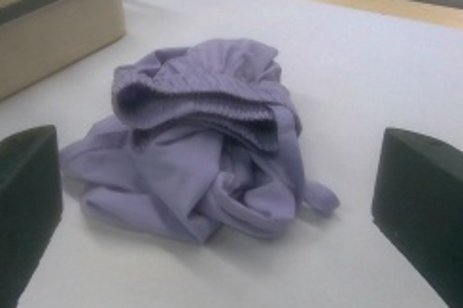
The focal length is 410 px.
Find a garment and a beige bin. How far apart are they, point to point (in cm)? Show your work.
Garment: at (205, 131), depth ≈ 25.2 cm
Beige bin: at (53, 6), depth ≈ 40.8 cm
Difference in the image plane ≈ 18.4 cm
Depth difference = 40.8 - 25.2 = 15.6 cm
Total distance = √(difference in the image plane² + depth difference²) = √(18.4² + 15.6²) = 24.1 cm
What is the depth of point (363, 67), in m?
0.381
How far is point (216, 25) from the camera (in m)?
0.488
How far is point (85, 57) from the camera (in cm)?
46.7
